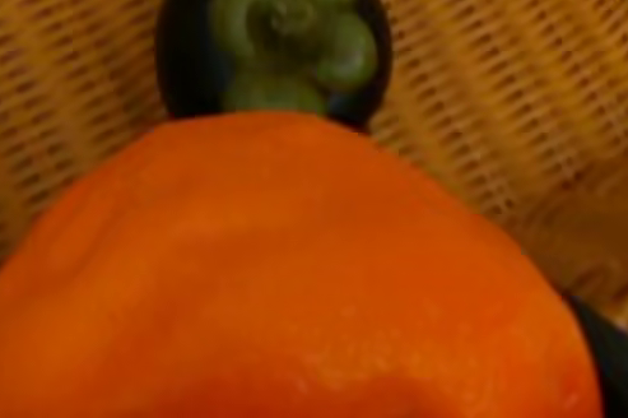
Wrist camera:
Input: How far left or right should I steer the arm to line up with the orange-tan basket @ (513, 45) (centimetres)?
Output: 8.4 right
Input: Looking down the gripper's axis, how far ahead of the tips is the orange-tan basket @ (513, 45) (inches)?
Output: 5.3
